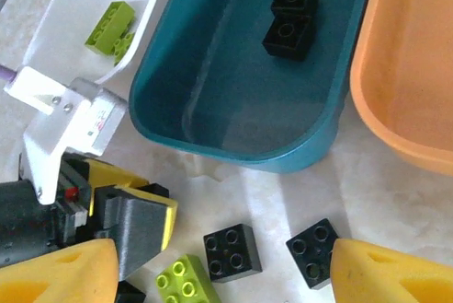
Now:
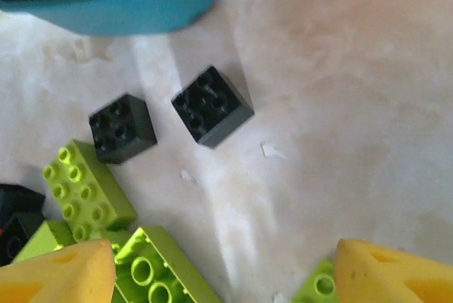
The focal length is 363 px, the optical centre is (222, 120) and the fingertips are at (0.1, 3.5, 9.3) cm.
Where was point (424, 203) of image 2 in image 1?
out of view
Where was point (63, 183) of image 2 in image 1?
[175, 295]
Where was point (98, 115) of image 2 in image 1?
[215, 239]
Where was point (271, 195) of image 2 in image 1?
out of view
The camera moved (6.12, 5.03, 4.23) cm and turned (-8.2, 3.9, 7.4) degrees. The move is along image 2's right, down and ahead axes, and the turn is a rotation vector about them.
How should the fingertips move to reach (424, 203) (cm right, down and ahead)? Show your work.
Match in image 1: out of view, so can't triangulate
Depth by eye ≈ 15.5 cm
Right of the camera = (x - centre x) × depth / focal length = (424 - 222) × 15.5 / 363 = 8.6 cm
Down from the camera = (y - centre y) × depth / focal length = (203 - 120) × 15.5 / 363 = 3.5 cm
From the fingertips = (right, down, depth) - fingertips = (8.6, 3.5, 15.5) - (0.1, 3.5, 9.3) = (8.5, 0.0, 6.2) cm
Between the fingers? no
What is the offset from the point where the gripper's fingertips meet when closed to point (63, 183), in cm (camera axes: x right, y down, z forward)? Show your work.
Match in image 1: (175, 295)
Lens distortion: small
With the camera's turn undone = (175, 295) rotated by (8.2, -3.9, -7.4) degrees = (172, 242)
Shift in x = 172 - 63 = 109 px
Pixels from centre = 172 - 222 = -50 px
Depth = (focal length × move right - pixels from centre × move ahead) / shift = (363 × 6.12 - (-50) × 4.23) / 109 = (2221.56 - (-211.5)) / 109 = 2433.06 / 109 = 22.3 cm
Right of the camera = (x - centre x) × depth / focal length = (63 - 222) × 22.3 / 363 = -9.8 cm
Down from the camera = (y - centre y) × depth / focal length = (183 - 120) × 22.3 / 363 = 3.9 cm
From the fingertips = (right, down, depth) - fingertips = (-9.8, 3.9, 22.3) - (0.1, 3.5, 9.3) = (-9.9, 0.4, 13.0) cm
Between the fingers? no
